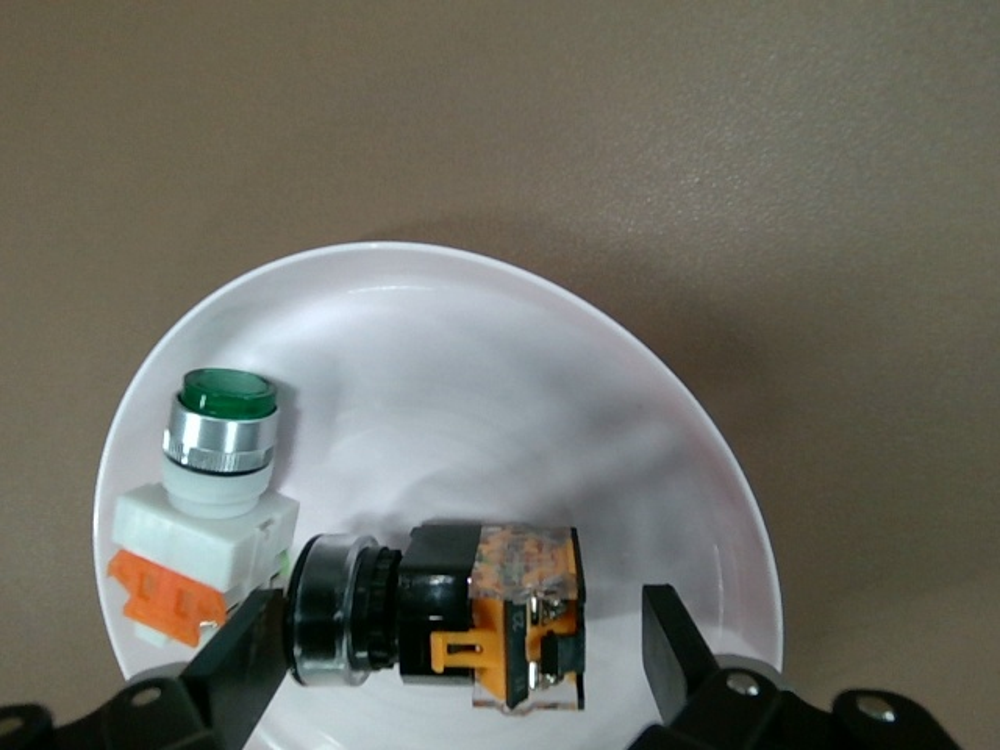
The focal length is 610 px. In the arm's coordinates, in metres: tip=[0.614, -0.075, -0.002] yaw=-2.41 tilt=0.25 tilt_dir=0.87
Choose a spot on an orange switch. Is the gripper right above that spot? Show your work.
Orange switch: pixel (453, 617)
Going straight down, the gripper lands at: (463, 597)
Error right in the picture ~ 0.006 m
Error up in the picture ~ 0.012 m, after correcting for the viewing angle (in raw pixels, the point is below the landing spot)
Picture right, in the arm's axes = (cos(yaw), sin(yaw)) = (cos(-2.41), sin(-2.41)) = (-0.744, -0.668)
Picture up, in the arm's axes = (-sin(yaw), cos(yaw)) = (0.668, -0.744)
Move = error right * picture right + error up * picture up = 0.006 * (-0.744, -0.668) + 0.012 * (0.668, -0.744) = (0.004, -0.013) m
Goal = tip + move = (0.614, -0.075) + (0.004, -0.013) = (0.618, -0.088) m
Distance to move = sqrt(0.004**2 + (-0.013)**2) = 0.014 m
Lined up (within 0.02 m)? 0.014 < 0.02, so yes
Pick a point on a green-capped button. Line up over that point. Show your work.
Green-capped button: pixel (213, 477)
Going straight down, the gripper lands at: (463, 597)
Error right in the picture ~ -0.060 m
Error up in the picture ~ 0.036 m
Picture right, in the arm's axes = (cos(yaw), sin(yaw)) = (cos(-2.41), sin(-2.41)) = (-0.744, -0.668)
Picture up, in the arm's axes = (-sin(yaw), cos(yaw)) = (0.668, -0.744)
Move = error right * picture right + error up * picture up = -0.060 * (-0.744, -0.668) + 0.036 * (0.668, -0.744) = (0.069, 0.013) m
Goal = tip + move = (0.614, -0.075) + (0.069, 0.013) = (0.683, -0.062) m
Distance to move = sqrt(0.069**2 + 0.013**2) = 0.070 m
Already lined up (within 0.02 m)? 0.070 >= 0.02, so no
